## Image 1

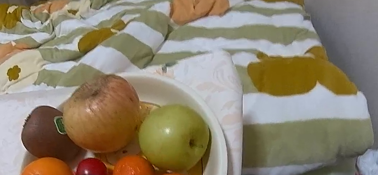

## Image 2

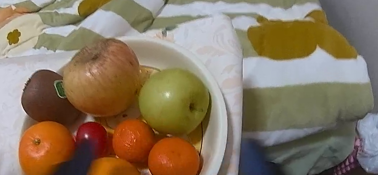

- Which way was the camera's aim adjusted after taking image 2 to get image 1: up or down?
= up
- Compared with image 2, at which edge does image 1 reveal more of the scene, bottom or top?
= top
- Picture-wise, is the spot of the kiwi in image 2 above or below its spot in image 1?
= above
